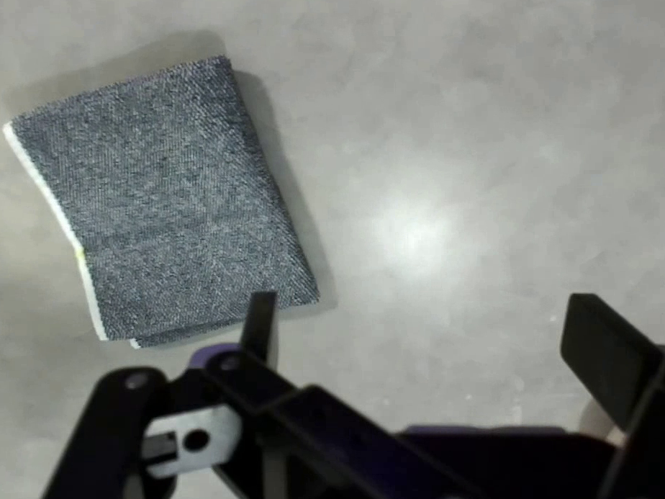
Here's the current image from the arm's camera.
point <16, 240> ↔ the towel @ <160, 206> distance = 17.5 centimetres
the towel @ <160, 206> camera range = 47.7 centimetres
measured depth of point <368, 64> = 46.7 centimetres
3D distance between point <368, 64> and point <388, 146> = 7.6 centimetres
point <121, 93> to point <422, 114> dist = 26.1 centimetres
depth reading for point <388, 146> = 49.7 centimetres
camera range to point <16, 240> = 53.1 centimetres
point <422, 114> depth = 48.6 centimetres
